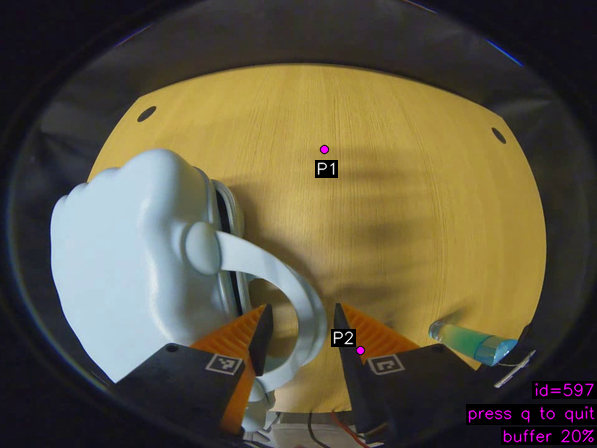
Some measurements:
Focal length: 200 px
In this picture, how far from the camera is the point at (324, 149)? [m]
0.240 m

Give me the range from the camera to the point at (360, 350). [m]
0.078 m

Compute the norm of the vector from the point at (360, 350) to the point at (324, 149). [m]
0.244 m

